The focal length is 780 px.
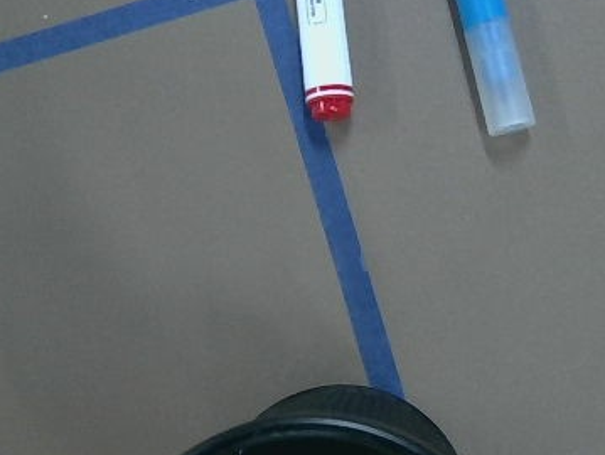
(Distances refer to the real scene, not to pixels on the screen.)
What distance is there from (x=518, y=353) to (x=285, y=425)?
115mm

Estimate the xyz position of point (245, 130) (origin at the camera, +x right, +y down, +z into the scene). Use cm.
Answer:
(-1.9, -3.2, 26.5)

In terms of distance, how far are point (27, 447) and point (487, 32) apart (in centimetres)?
19.9

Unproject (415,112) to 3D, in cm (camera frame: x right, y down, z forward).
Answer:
(3.8, -3.9, 26.0)

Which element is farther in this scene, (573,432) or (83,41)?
(83,41)

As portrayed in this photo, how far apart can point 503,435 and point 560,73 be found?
12.1 cm

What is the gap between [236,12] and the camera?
270 mm

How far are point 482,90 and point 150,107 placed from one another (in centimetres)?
11.1

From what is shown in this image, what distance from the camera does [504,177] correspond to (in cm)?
25.4

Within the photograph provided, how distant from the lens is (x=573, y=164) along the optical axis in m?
0.252

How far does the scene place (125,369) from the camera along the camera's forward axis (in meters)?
0.261

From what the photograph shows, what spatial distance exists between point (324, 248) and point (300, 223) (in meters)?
0.011

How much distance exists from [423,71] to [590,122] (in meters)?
0.058

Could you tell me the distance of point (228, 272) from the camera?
10.27 inches

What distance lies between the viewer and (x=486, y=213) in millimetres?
253

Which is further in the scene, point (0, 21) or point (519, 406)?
point (0, 21)

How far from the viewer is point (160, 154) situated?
26.7 centimetres

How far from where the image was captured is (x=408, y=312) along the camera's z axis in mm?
253

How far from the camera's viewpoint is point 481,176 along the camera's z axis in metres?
0.255

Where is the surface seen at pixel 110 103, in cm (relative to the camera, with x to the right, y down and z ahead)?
(-6.4, -4.1, 27.1)
